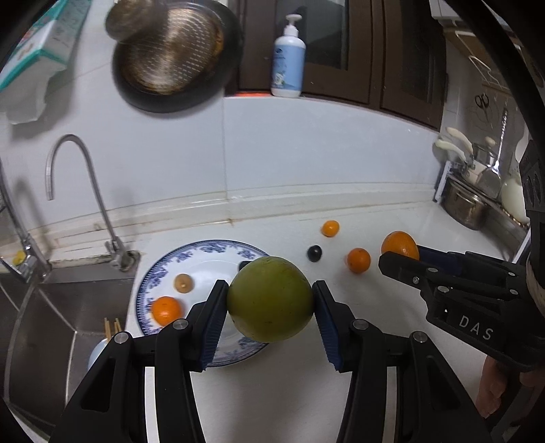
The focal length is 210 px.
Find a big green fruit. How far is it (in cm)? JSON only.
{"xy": [270, 298], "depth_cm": 9.3}
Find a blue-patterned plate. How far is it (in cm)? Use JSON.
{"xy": [218, 250], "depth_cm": 34.1}
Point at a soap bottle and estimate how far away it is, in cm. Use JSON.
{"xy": [289, 58], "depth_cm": 28.5}
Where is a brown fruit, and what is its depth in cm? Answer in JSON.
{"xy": [184, 282], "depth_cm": 26.5}
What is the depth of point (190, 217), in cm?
40.3
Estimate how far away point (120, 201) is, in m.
0.347
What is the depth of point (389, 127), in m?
0.408
